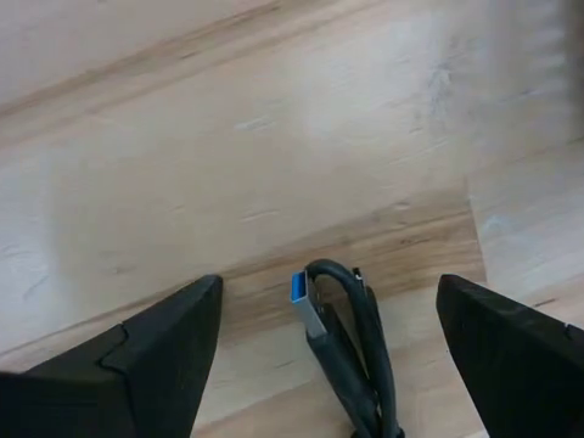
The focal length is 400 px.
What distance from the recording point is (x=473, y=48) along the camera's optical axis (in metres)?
0.096

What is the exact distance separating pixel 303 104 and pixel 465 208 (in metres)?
0.052

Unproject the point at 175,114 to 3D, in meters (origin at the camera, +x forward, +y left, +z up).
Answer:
(0.091, 0.027, 0.024)

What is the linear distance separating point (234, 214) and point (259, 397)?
0.179 feet

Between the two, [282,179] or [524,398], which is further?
[282,179]

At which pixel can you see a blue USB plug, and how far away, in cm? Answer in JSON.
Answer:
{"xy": [331, 331], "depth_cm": 9.8}

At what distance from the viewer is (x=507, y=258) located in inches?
4.41

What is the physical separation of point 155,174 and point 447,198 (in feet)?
0.246

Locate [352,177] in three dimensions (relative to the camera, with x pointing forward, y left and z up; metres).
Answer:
(0.100, -0.015, 0.011)

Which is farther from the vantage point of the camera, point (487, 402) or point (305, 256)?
point (305, 256)

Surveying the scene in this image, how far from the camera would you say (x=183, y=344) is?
7.8 cm

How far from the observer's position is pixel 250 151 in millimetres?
95

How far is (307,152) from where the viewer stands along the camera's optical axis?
0.097m

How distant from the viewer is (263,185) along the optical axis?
0.098 meters

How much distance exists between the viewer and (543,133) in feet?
0.340

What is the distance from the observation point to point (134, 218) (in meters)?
0.096

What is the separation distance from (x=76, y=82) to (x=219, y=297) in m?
0.060
